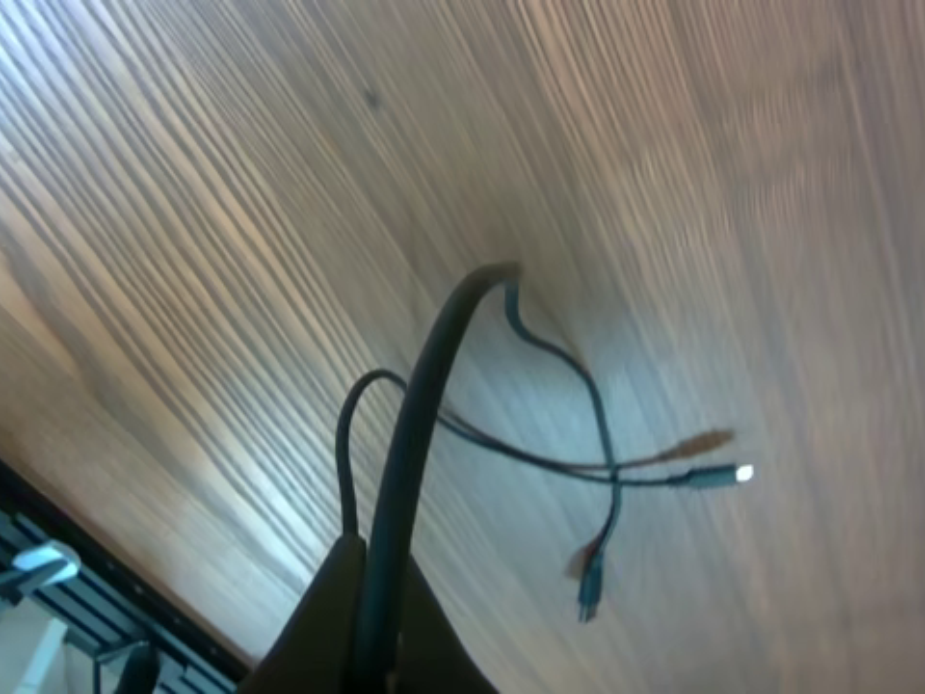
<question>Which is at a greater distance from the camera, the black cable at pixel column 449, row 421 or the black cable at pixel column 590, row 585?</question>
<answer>the black cable at pixel column 590, row 585</answer>
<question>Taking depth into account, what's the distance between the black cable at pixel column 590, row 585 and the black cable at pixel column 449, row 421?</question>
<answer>approx. 16.4 cm</answer>
